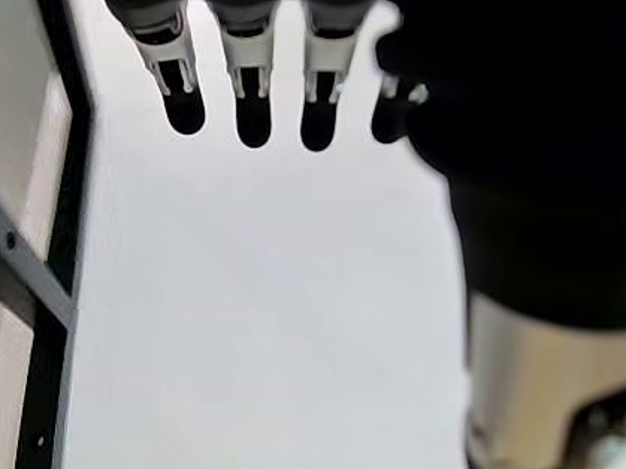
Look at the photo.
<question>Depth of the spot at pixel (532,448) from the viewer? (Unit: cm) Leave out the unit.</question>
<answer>9.8</answer>
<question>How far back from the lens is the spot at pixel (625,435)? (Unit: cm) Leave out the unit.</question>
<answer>9.7</answer>
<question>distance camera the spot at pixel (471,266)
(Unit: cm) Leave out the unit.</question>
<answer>7.9</answer>
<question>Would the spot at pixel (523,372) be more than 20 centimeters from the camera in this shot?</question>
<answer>no</answer>
